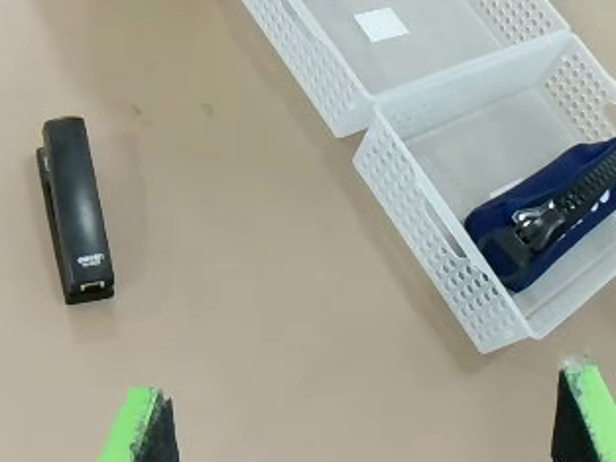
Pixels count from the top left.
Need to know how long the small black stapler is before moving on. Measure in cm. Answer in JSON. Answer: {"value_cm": 11.9}
